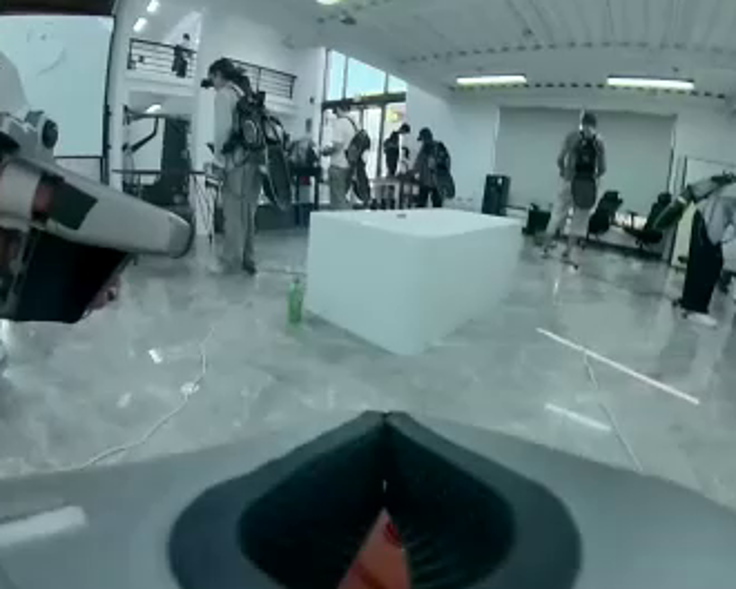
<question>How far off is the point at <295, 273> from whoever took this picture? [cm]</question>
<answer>It's roughly 261.8 cm from the lens.</answer>
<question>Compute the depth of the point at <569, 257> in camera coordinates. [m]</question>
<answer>The point at <569, 257> sits about 3.981 m away.</answer>
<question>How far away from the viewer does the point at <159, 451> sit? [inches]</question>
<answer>36.1 in from the camera.</answer>
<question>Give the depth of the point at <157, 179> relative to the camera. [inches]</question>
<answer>The depth is 130.5 in.</answer>
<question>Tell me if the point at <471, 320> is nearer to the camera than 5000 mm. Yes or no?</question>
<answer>Yes</answer>
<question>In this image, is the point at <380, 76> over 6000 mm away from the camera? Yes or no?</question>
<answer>No</answer>
